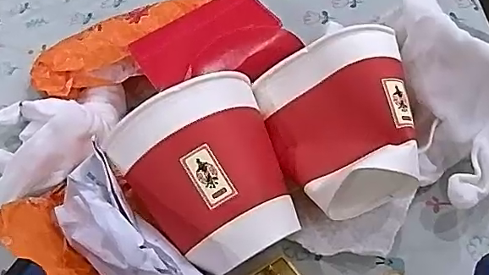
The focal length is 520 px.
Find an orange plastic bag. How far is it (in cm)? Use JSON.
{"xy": [93, 57], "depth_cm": 32.3}
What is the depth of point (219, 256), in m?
0.227
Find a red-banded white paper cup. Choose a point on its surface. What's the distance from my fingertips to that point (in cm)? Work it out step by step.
Where the fingertips would meet: pixel (256, 241), depth: about 13.1 cm
Red-banded white paper cup: pixel (192, 153), depth: about 23.6 cm
Forward = object depth - fingertip depth = 23.6 - 13.1 = 10.5 cm
Right of the fingertips: about -2.9 cm
Down from the fingertips: about -1.3 cm
Straight-line distance = sqrt(forward^2 + right^2 + down^2) = sqrt(10.5^2 + (-2.9)^2 + (-1.3)^2) = 11.0 cm
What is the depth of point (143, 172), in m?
0.240
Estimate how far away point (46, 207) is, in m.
0.253
